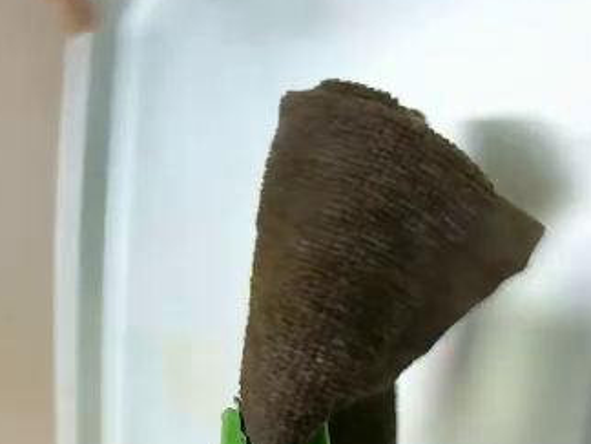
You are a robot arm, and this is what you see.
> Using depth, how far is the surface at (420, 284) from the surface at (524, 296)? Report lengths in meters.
0.168 m.
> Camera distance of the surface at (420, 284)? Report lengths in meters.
0.122 m.
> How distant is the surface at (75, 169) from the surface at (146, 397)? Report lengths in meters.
0.137 m.
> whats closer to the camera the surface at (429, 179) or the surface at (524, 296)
The surface at (429, 179).
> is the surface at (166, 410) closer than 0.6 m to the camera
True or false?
True.
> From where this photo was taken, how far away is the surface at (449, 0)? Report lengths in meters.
0.279 m.
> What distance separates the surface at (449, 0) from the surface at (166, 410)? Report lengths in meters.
0.262 m.
